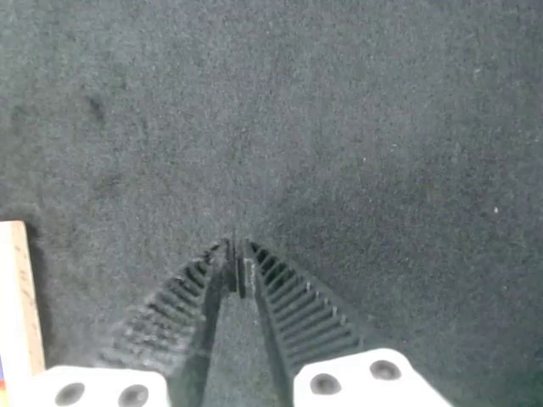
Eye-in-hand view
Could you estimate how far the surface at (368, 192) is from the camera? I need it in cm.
14 cm
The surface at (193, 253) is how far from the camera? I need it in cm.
14 cm
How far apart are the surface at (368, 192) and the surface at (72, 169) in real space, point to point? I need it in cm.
11 cm
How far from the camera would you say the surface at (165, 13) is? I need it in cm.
14 cm
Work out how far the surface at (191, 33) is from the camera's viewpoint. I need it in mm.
138 mm
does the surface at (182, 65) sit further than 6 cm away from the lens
Yes
